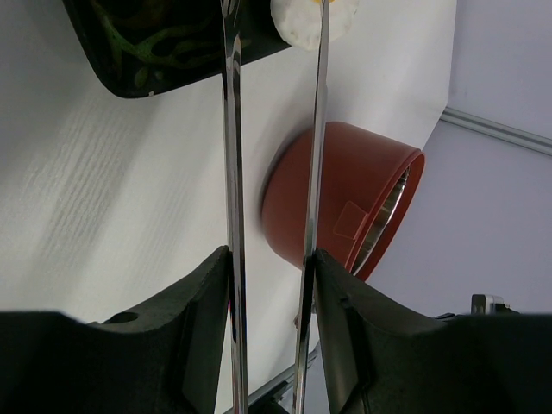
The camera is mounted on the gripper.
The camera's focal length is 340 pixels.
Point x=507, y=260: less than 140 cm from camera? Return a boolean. True
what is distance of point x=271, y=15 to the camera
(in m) About 0.180 m.
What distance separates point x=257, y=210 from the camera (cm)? About 29.7 cm.
